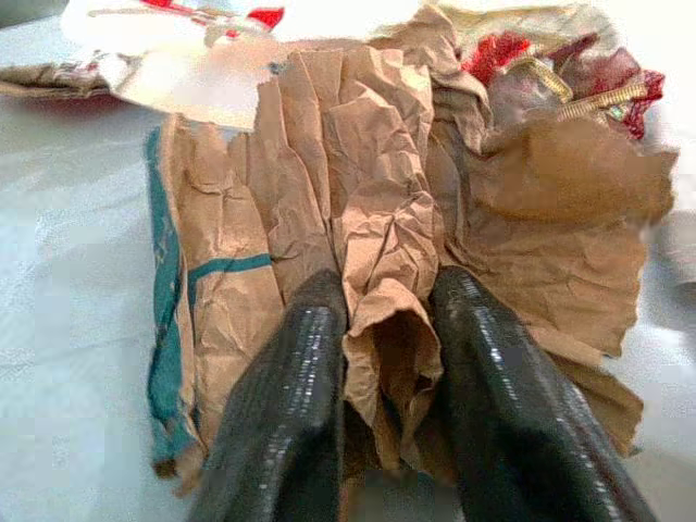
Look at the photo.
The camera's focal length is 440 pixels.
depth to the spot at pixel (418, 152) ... 11.5 centimeters.
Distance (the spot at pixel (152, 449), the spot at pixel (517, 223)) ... 10.1 centimeters.
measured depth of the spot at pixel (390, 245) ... 10.0 centimeters.
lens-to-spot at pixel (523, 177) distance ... 11.2 centimeters.
